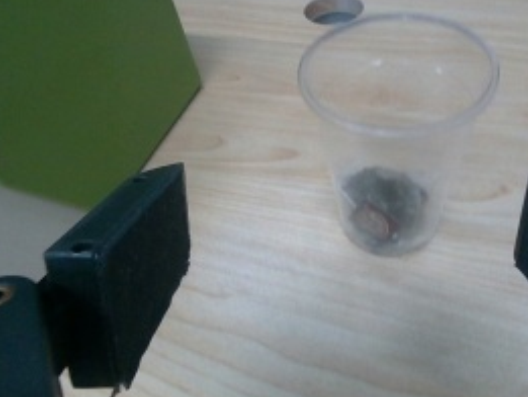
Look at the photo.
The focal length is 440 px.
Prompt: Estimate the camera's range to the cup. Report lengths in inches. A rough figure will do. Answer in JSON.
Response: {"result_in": 7}

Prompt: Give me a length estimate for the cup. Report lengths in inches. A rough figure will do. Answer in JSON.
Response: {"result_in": 4}

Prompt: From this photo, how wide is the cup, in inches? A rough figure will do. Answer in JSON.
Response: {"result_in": 2}

